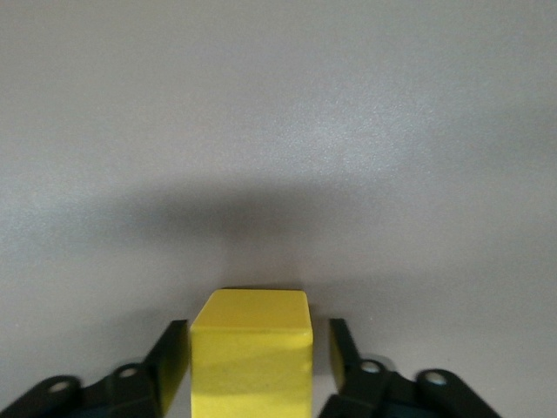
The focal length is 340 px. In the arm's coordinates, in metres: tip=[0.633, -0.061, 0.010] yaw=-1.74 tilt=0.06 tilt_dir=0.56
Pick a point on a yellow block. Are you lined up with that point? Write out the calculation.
Yellow block: at (251, 349)
Spot straight below the gripper: (258, 333)
Gap right in the picture: about 0.000 m
Gap up in the picture: about 0.007 m (measured parallel to the ground, though from here the point appears below the landing spot)
Picture right, in the arm's axes = (cos(yaw), sin(yaw)) = (cos(-1.74), sin(-1.74)) = (-0.168, -0.986)
Picture up, in the arm's axes = (-sin(yaw), cos(yaw)) = (0.986, -0.168)
Move = gap right * picture right + gap up * picture up = 0.000 * (-0.168, -0.986) + 0.007 * (0.986, -0.168) = (0.007, -0.001) m
Goal = tip + move = (0.633, -0.061) + (0.007, -0.001) = (0.640, -0.062) m
Distance to move = sqrt(0.007^2 + (-0.001)^2) = 0.007 m
Lined up (within 0.02 m)? 0.007 < 0.02, so yes
